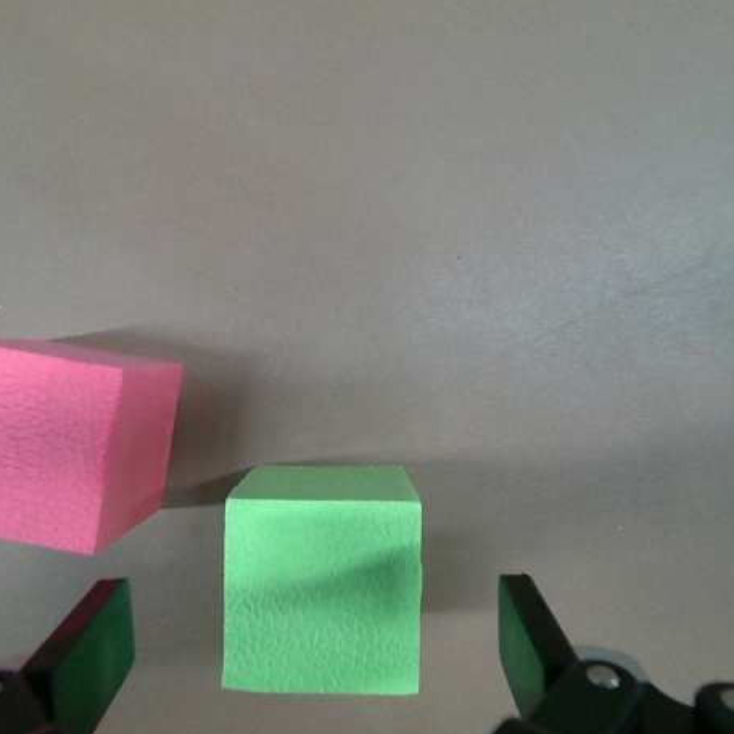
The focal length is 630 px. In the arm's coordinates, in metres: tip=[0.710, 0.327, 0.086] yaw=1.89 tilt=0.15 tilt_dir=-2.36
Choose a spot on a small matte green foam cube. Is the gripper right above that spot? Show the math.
Small matte green foam cube: at (319, 580)
Where the gripper would land: (327, 556)
Gap right in the picture ≈ -0.002 m
Gap up in the picture ≈ -0.007 m
Picture right, in the arm's axes = (cos(yaw), sin(yaw)) = (cos(1.89), sin(1.89)) = (-0.314, 0.949)
Picture up, in the arm's axes = (-sin(yaw), cos(yaw)) = (-0.949, -0.314)
Move = gap right × picture right + gap up × picture up = -0.002 × (-0.314, 0.949) + (-0.007) × (-0.949, -0.314) = (0.007, 0.000) m
New position = tip + move = (0.710, 0.327) + (0.007, 0.000) = (0.717, 0.327) m
Length of the move = √(0.007² + 0.000²) = 0.007 m
Lined up (within 0.02 m)? 0.007 < 0.02, so yes
